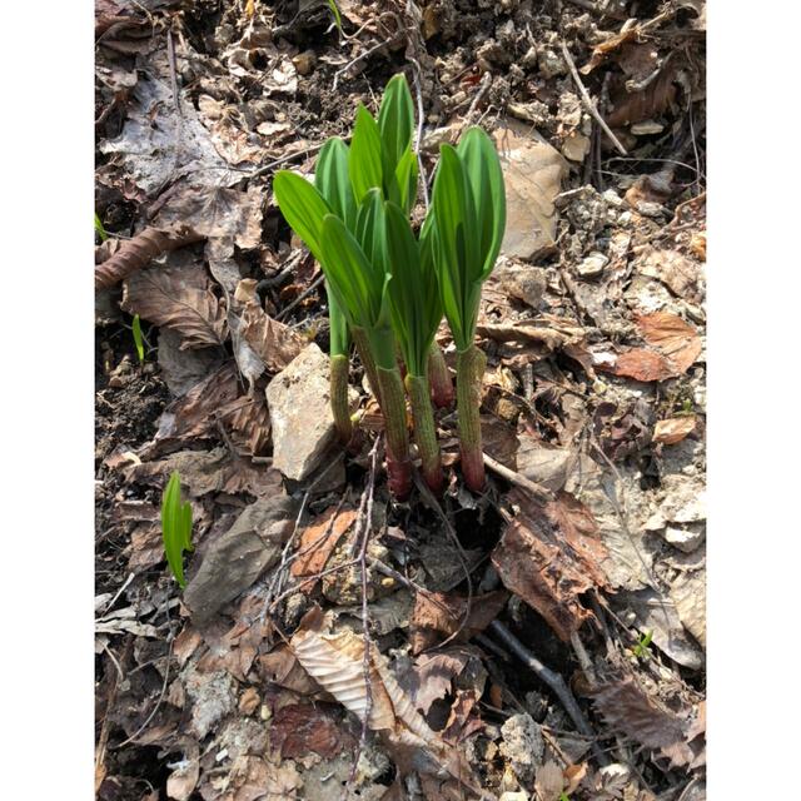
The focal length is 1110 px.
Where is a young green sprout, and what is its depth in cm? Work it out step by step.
Position in the image: (467, 270)
Opposite edges: (469, 130), (472, 488)
Size in the image = √((472 - 469)² + (488 - 130)²) = 358 px
True size ≈ 12.6 cm
Depth = focal length × true size / size in the image = 1110 × 12.6 / 358 = 39.1 cm
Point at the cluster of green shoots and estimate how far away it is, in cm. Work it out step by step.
Position in the image: (404, 274)
Opposite edges: (389, 83), (434, 488)
Size in the image = √((434 - 389)² + (488 - 83)²) = 407 px
True size ≈ 14.8 cm
Depth = focal length × true size / size in the image = 1110 × 14.8 / 407 = 40.4 cm
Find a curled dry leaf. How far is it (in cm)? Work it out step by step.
Position in the image: (378, 700)
Opposite edges: (301, 622), (478, 792)
Size in the image = √((478 - 301)² + (792 - 622)²) = 245 px
True size ≈ 9.4 cm
Depth = focal length × true size / size in the image = 1110 × 9.4 / 245 = 42.6 cm
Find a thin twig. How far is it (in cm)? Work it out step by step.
Position in the image: (366, 612)
Opposite edges: (346, 797), (376, 437)
Size in the image = √((376 - 346)² + (797 - 437)²) = 361 px
True size ≈ 15.1 cm
Depth = focal length × true size / size in the image = 1110 × 15.1 / 361 = 46.4 cm
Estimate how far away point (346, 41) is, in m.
0.607
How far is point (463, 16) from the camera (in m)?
0.594
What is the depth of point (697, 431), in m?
0.488
